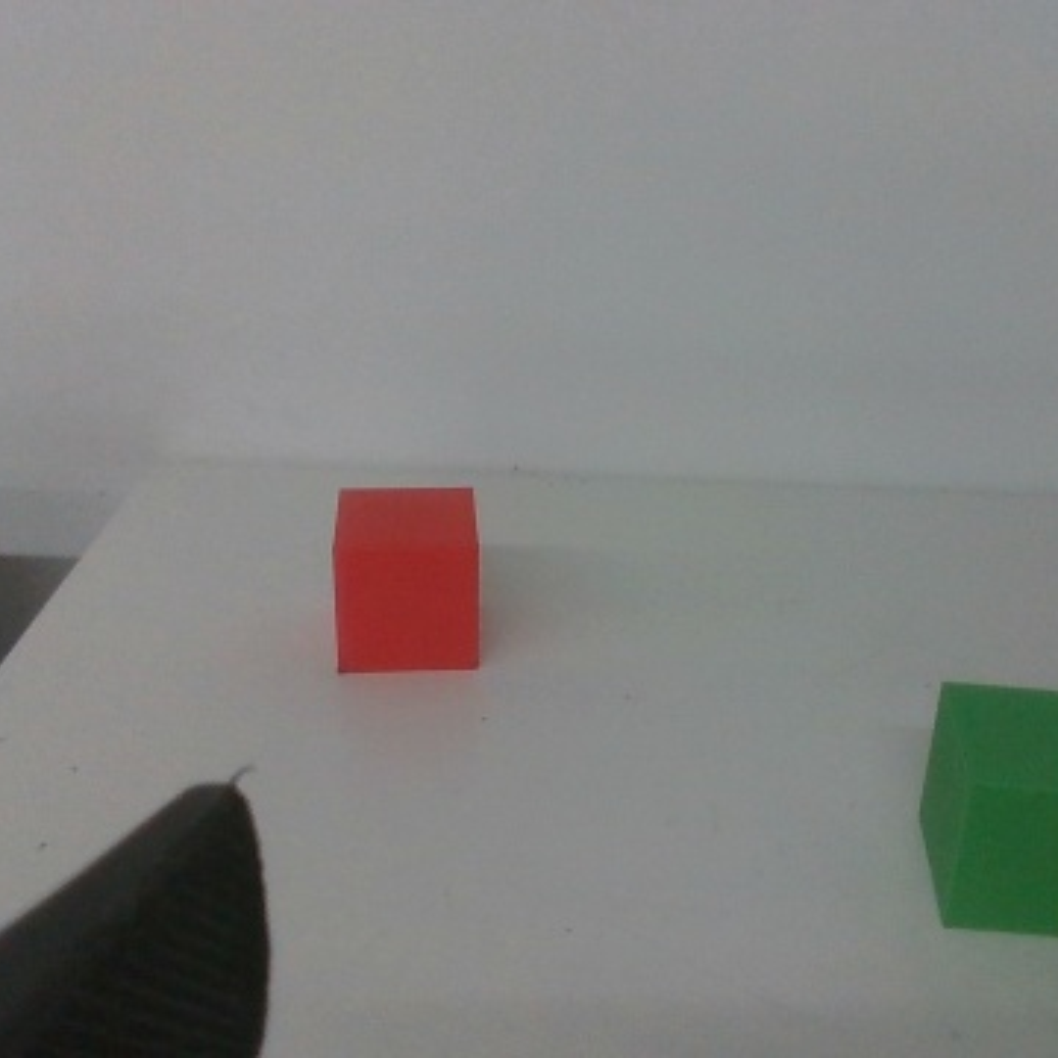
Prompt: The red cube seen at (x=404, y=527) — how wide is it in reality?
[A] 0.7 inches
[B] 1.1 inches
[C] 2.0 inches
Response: [C]

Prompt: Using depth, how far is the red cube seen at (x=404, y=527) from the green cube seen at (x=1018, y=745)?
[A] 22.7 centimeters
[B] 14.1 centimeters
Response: [A]

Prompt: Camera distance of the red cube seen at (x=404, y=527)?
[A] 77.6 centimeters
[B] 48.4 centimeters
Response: [B]

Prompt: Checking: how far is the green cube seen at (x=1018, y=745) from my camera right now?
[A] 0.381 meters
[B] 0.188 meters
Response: [A]

